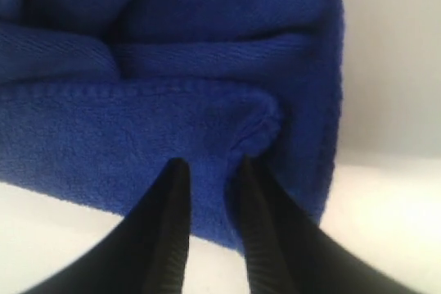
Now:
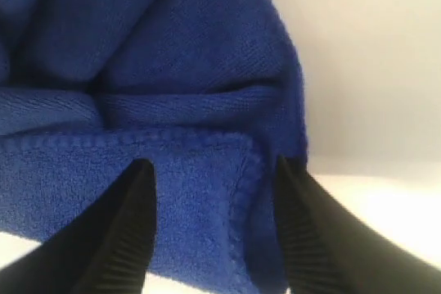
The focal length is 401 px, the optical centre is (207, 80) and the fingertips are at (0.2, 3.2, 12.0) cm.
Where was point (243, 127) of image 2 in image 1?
[272, 79]
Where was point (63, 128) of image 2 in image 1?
[79, 76]
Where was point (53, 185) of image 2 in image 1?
[66, 137]
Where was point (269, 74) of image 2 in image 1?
[306, 20]
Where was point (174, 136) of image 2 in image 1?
[197, 88]
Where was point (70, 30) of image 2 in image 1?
out of view
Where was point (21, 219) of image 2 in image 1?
[31, 173]
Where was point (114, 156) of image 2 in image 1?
[133, 107]
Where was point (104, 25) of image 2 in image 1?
out of view
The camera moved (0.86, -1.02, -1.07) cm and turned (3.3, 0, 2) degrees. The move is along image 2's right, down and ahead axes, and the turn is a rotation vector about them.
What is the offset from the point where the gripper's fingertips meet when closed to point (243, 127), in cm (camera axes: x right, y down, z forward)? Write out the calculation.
Same point in image 1: (272, 79)
Lens distortion: small
Corrected for the turn = (272, 79) rotated by (-3.3, 0, -2) degrees = (272, 100)
Parallax in x = 272 - 243 = 29 px
Pixels from centre = 272 - 207 = 65 px
Depth = (focal length * move right - pixels from centre * move ahead) / parallax = (401 * 0.86 - 65 * (-1.07)) / 29 = (344.86 - (-69.55)) / 29 = 414.41 / 29 = 14.3 cm
Right of the camera = (x - centre x) * depth / focal length = (243 - 207) * 14.3 / 401 = 1.3 cm
Down from the camera = (y - centre y) * depth / focal length = (127 - 80) * 14.3 / 401 = 1.7 cm
Offset = (right, down, depth) - fingertips = (1.3, 1.7, 14.3) - (0.2, 3.2, 12.0) = (1.1, -1.5, 2.3) cm
Between the fingers? no
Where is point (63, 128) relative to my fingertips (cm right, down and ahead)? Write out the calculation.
Same point in image 1: (79, 76)
Lens distortion: small
Corrected for the turn = (79, 76) rotated by (-3.3, 0, -2) degrees = (79, 104)
Parallax in y = 104 - 128 = -24 px
Pixels from centre = 104 - 80 = 24 px
Depth = (focal length * move down - pixels from centre * move ahead) / parallax = (401 * (-1.02) - 24 * (-1.07)) / (-24) = (-409.02 - (-25.68)) / (-24) = -383.34 / (-24) = 16.0 cm
Right of the camera = (x - centre x) * depth / focal length = (63 - 207) * 16.0 / 401 = -5.7 cm
Down from the camera = (y - centre y) * depth / focal length = (128 - 80) * 16.0 / 401 = 1.9 cm
Offset = (right, down, depth) - fingertips = (-5.7, 1.9, 16.0) - (0.2, 3.2, 12.0) = (-5.9, -1.3, 4.0) cm
Between the fingers? no
